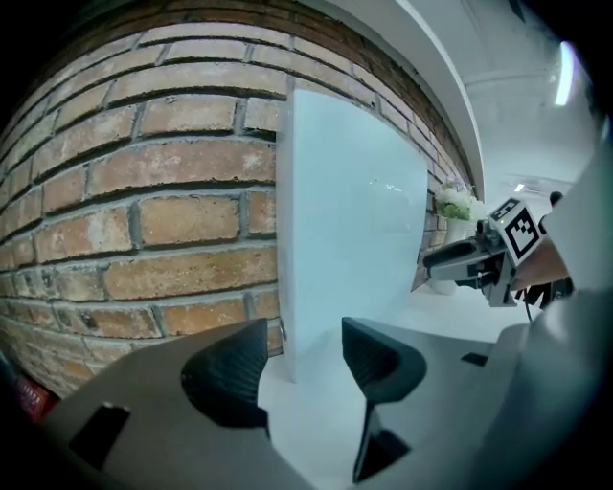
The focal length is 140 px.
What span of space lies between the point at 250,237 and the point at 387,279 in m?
0.163

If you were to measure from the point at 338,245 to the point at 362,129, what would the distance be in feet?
0.370

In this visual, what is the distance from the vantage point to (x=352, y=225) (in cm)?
11.8

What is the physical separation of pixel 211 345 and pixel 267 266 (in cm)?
12.7

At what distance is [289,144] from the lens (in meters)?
0.098

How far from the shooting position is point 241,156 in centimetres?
13.6

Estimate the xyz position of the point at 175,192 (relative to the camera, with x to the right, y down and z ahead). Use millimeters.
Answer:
(-134, -56, 114)

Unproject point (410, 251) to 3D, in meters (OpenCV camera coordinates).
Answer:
(0.131, 0.006, 0.160)

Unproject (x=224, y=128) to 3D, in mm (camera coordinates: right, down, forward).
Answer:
(-89, -129, 119)

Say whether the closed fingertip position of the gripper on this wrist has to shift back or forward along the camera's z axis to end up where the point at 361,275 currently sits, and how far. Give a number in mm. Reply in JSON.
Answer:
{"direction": "forward", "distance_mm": 22}

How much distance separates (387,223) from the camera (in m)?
0.134

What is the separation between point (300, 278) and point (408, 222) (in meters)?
0.140

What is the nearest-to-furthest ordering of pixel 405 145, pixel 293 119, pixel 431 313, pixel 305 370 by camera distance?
pixel 293 119, pixel 405 145, pixel 305 370, pixel 431 313

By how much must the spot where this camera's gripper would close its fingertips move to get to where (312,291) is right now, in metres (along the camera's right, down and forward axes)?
(-0.002, -0.016, 0.009)

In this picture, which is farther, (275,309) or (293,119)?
(275,309)

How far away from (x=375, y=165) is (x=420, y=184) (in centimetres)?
9.0

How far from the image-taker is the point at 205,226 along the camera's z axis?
13.5cm

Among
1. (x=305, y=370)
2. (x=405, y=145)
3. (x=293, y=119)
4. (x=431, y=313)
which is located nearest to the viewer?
(x=293, y=119)

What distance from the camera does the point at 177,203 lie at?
0.384 ft

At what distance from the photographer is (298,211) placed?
0.105 meters

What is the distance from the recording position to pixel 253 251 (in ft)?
0.540

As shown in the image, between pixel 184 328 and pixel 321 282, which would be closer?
pixel 321 282

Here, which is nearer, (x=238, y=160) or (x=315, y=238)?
(x=315, y=238)

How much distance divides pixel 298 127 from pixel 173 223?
0.500 feet

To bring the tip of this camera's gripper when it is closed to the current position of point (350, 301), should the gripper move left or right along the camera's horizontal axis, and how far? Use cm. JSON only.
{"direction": "right", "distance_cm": 3.5}

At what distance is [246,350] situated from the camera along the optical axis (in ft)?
0.228

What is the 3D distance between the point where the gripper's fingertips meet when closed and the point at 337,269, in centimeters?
4.0
